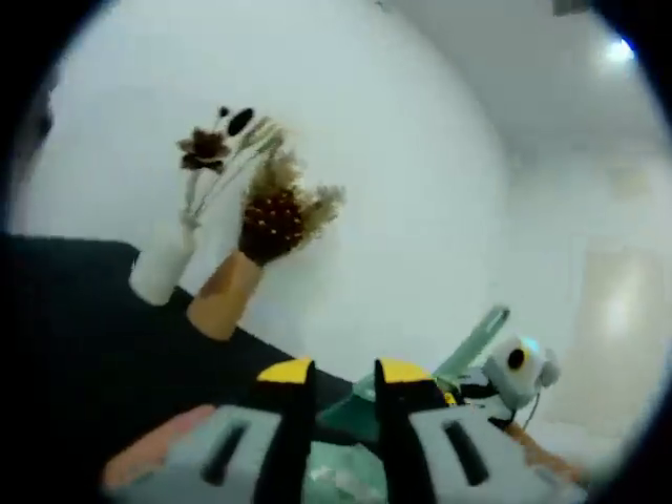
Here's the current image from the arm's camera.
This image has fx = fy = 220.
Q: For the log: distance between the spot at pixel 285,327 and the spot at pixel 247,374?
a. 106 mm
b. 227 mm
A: b.
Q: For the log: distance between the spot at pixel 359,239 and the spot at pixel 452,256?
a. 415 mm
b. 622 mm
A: a.
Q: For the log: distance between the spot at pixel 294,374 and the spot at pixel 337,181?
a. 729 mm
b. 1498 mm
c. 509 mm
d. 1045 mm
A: c.
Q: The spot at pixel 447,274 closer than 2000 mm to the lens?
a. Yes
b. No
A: a.
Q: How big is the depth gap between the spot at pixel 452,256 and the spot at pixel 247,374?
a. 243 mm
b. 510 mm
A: b.
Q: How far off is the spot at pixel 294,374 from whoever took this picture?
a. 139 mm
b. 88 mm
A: b.
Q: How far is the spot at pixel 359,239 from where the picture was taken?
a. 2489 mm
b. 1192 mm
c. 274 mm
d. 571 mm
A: d.
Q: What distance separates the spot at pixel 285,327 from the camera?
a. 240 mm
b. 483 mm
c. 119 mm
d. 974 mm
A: b.
